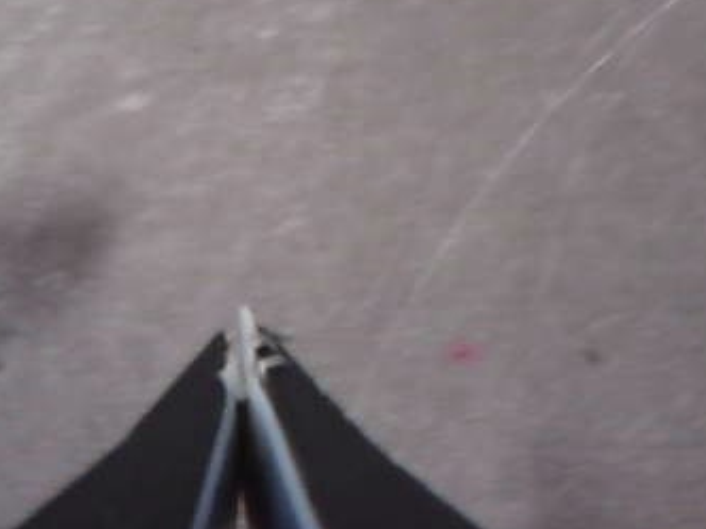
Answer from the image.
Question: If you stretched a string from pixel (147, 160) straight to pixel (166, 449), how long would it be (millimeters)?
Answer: approx. 339mm

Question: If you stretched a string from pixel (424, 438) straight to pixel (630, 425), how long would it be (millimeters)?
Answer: approx. 55mm

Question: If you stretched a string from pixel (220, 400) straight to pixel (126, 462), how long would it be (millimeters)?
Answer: approx. 17mm

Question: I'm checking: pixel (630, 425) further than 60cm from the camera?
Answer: no

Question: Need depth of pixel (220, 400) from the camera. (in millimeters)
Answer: approx. 107mm

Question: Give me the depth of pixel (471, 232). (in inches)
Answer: approx. 13.8in

